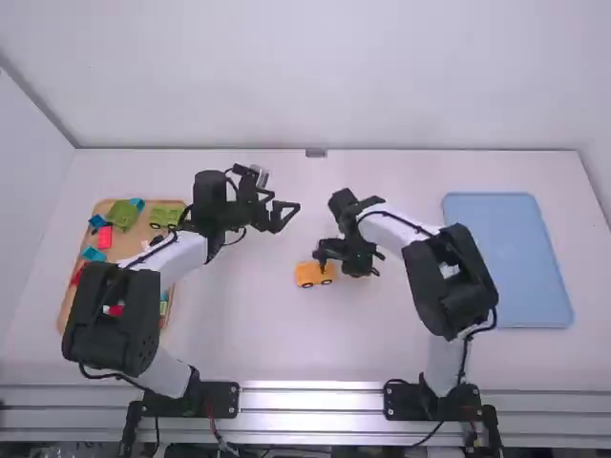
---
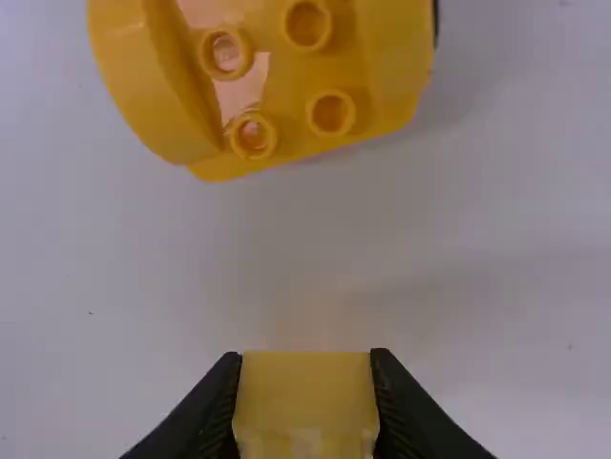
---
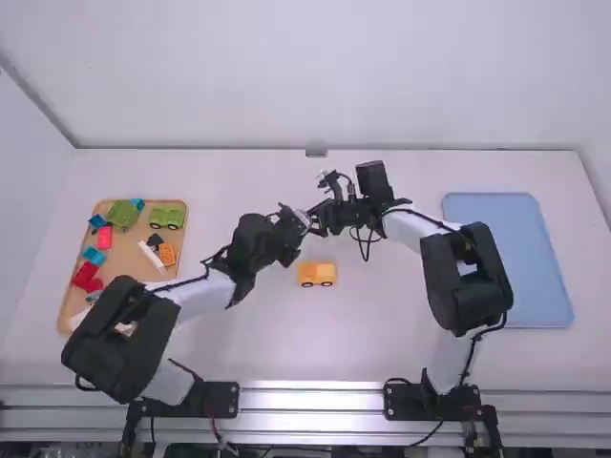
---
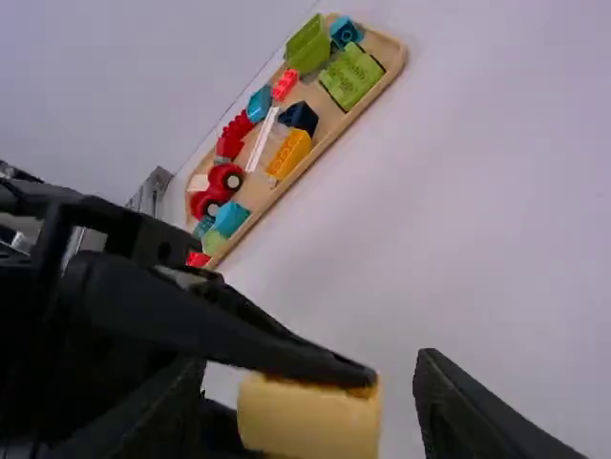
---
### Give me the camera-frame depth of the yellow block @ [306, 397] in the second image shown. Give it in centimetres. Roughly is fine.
Roughly 8 centimeters.

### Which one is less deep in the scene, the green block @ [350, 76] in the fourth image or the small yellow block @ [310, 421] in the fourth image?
The small yellow block is nearer the lens.

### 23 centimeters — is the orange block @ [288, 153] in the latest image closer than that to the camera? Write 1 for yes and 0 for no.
0

